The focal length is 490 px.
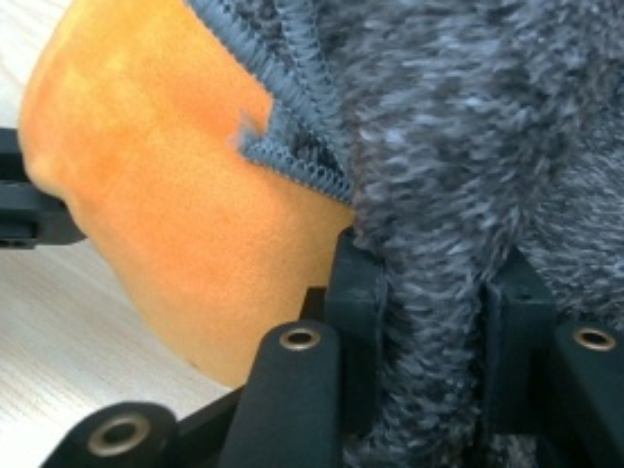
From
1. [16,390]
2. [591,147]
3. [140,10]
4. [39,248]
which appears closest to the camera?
[591,147]

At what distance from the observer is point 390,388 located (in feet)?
0.262

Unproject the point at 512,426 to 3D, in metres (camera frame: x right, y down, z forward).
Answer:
(0.032, 0.031, 0.075)

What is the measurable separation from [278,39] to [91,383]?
16.5 centimetres

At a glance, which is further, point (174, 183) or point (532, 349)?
point (174, 183)

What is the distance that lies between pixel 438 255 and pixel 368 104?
2.6cm

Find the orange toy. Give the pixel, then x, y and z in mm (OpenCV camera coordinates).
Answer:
[149, 151], at (-37, -19, 120)

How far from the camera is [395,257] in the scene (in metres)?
0.079

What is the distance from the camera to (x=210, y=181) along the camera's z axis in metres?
0.118

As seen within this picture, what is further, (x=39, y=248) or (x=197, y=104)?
(x=39, y=248)

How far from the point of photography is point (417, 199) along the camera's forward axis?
0.246 feet

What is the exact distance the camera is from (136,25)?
0.118 m

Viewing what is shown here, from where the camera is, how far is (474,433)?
83mm

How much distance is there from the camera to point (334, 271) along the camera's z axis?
0.081 metres

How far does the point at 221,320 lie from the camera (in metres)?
0.105

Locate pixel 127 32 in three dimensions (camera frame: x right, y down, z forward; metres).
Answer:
(-0.042, -0.047, 0.118)

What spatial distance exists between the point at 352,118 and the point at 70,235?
116 millimetres

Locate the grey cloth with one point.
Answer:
(507, 104)

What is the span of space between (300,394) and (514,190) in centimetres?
4.7
